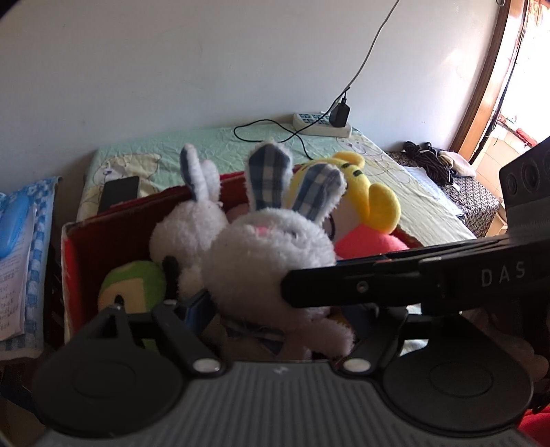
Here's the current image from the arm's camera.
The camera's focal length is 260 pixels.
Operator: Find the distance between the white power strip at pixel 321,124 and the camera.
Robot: around 66.9 cm
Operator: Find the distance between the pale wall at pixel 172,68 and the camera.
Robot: around 46.1 cm
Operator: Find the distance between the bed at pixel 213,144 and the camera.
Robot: around 55.3 cm
